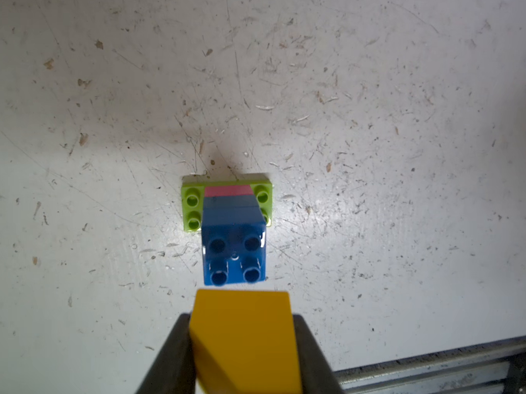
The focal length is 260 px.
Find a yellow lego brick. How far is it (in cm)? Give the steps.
Position in the image: (241, 326)
Edge pixels: (193, 351), (297, 351)
Size in the image = 297 - 193 = 104 px
Physical size: about 2.9 cm
Depth = focal length * physical size / size in the image = 260 * 2.9 / 104 = 7.2 cm
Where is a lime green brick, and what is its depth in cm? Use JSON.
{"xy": [192, 189], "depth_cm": 17.5}
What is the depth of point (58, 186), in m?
0.174
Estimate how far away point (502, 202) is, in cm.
21.5
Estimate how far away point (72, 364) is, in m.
0.214
